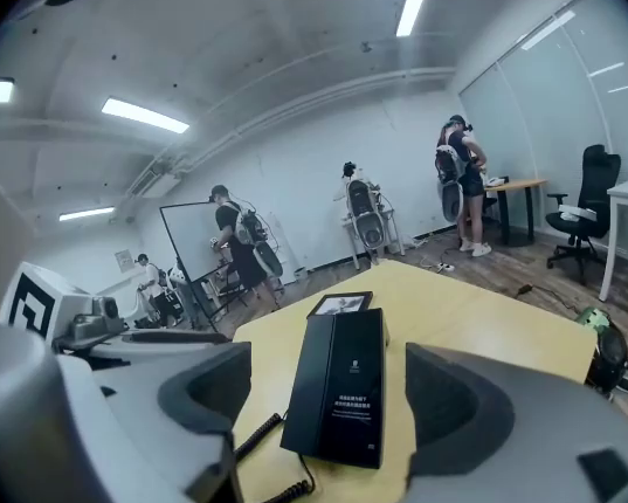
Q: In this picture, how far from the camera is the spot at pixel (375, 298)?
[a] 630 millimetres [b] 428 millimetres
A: b
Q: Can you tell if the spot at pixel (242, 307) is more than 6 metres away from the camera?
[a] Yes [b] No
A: b
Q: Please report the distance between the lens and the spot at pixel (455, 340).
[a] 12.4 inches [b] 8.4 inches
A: b
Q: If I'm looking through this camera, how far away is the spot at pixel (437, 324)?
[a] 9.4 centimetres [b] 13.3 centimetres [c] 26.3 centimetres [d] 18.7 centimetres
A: c
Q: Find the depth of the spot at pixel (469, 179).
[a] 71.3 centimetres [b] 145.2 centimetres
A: b
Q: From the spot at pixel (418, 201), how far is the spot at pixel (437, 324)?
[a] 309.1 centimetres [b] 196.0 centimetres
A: a
